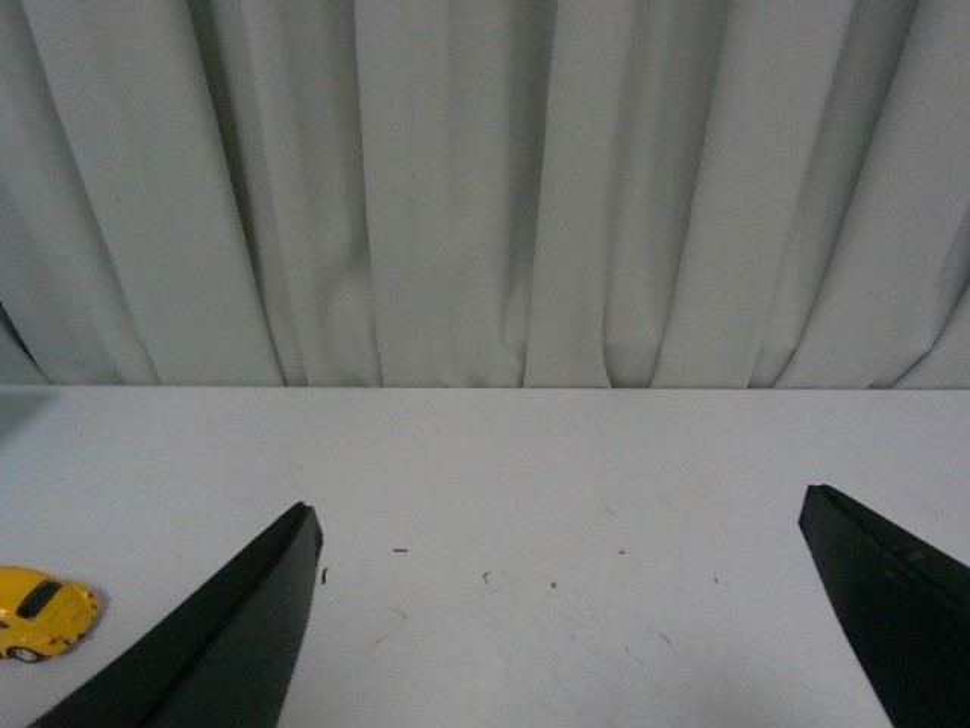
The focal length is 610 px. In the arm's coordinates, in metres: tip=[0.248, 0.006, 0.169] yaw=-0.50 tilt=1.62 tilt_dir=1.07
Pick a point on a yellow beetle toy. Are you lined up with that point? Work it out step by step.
Yellow beetle toy: at (44, 611)
Going straight down, the gripper lands: below the image
Gap right in the image ≈ -0.265 m
Gap up in the image ≈ 0.161 m
Image right, in the arm's axes = (cos(yaw), sin(yaw)) = (cos(-0.50), sin(-0.50)) = (0.878, -0.479)
Image up, in the arm's axes = (-sin(yaw), cos(yaw)) = (0.479, 0.878)
Move = gap right × image right + gap up × image up = -0.265 × (0.878, -0.479) + 0.161 × (0.479, 0.878) = (-0.156, 0.268) m
Goal = tip + move = (0.248, 0.006) + (-0.156, 0.268) = (0.092, 0.274) m
Distance to move = √((-0.156)² + 0.268²) = 0.310 m
Lined up (within 0.02 m)? 0.310 ≥ 0.02, so no
